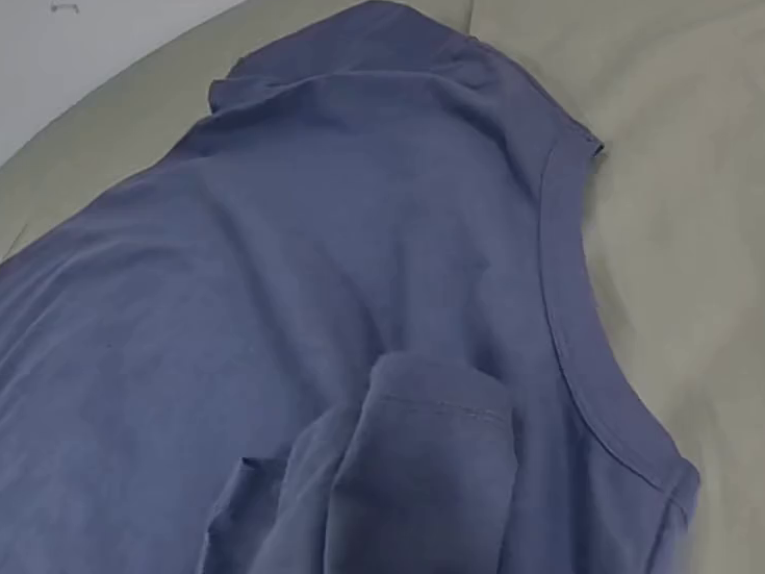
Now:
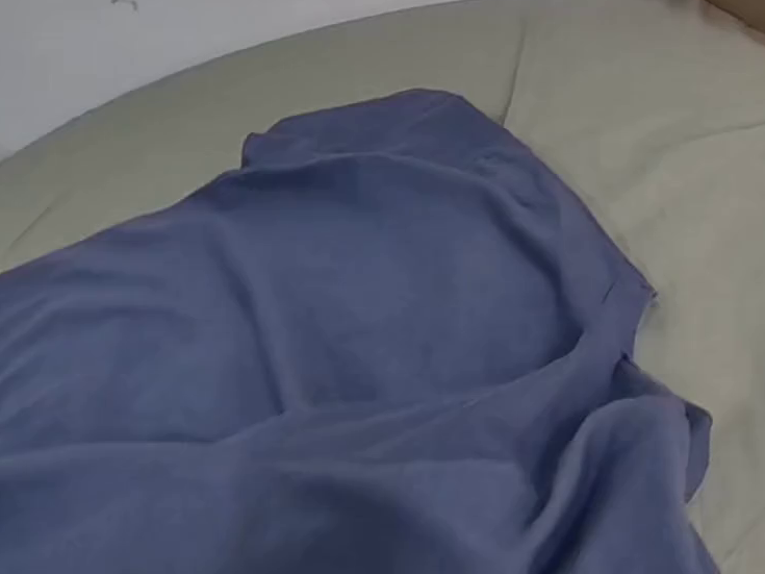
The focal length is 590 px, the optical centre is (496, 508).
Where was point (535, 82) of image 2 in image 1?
[496, 1]
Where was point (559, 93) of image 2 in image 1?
[522, 7]
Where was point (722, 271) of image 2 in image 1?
[715, 167]
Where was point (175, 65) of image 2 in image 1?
[133, 52]
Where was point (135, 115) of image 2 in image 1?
[100, 109]
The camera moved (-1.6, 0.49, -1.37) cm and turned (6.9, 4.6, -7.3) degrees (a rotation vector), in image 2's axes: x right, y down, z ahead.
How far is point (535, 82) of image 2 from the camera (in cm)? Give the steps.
Same point in image 1: (496, 1)
Lens distortion: too large to triangulate
Estimated depth ≈ 43.4 cm
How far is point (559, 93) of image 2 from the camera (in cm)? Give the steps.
Same point in image 1: (522, 7)
Lens distortion: too large to triangulate
Estimated depth ≈ 41.6 cm
